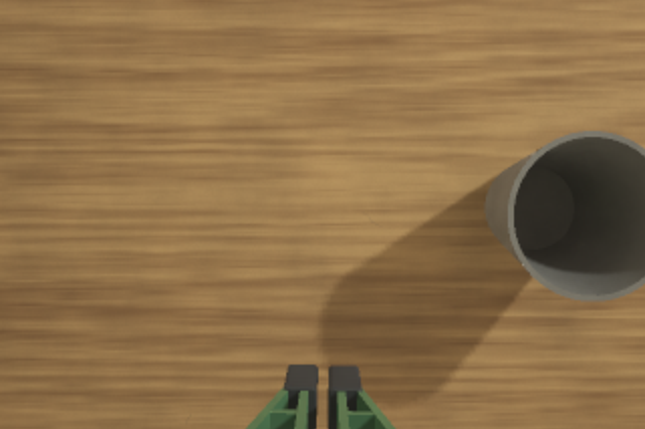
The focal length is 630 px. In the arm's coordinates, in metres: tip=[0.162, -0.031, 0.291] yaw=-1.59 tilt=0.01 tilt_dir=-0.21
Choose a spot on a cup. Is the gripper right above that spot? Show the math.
Cup: pixel (585, 214)
Spot straight below the gripper: (325, 255)
Gap right in the image: about 0.162 m
Gap up in the image: about 0.031 m
Image right, in the arm's axes = (cos(yaw), sin(yaw)) = (cos(-1.59), sin(-1.59)) = (-0.019, -1.000)
Image up, in the arm's axes = (-sin(yaw), cos(yaw)) = (1.000, -0.019)
Move = gap right * image right + gap up * image up = 0.162 * (-0.019, -1.000) + 0.031 * (1.000, -0.019) = (0.028, -0.163) m
New position = tip + move = (0.162, -0.031) + (0.028, -0.163) = (0.190, -0.194) m
Distance to move = sqrt(0.028^2 + (-0.163)^2) = 0.165 m
Lined up (within 0.02 m)? 0.165 >= 0.02, so no
